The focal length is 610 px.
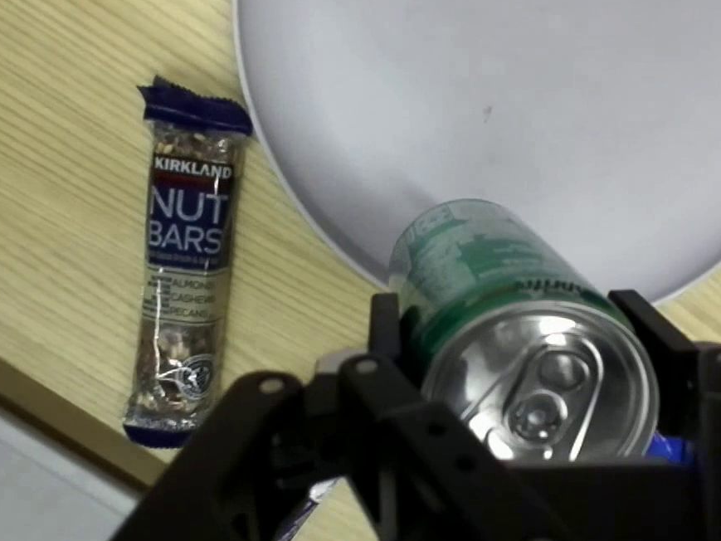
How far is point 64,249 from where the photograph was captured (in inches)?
10.62

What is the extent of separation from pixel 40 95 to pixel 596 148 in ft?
0.785

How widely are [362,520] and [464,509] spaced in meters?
0.248

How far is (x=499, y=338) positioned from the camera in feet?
0.427

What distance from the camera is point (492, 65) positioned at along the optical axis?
0.259m

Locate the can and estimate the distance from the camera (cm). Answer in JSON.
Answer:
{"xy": [471, 251], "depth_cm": 15.7}

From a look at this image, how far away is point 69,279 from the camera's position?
0.272 meters

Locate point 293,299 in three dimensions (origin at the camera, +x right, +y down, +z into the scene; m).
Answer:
(-0.030, 0.013, 0.280)

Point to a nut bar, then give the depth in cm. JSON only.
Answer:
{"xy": [191, 251], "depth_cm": 25.3}

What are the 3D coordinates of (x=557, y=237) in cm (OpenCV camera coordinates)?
(9.1, -1.5, 27.6)

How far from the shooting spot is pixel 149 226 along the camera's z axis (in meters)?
0.255

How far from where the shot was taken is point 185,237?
0.826ft

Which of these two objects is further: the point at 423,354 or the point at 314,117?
the point at 314,117

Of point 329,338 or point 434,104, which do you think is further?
point 329,338

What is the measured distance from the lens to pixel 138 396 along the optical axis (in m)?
0.269

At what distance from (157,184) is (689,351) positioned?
202 mm

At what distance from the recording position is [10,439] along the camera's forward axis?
0.269 metres

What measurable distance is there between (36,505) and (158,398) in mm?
86

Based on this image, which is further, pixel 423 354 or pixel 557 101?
pixel 557 101
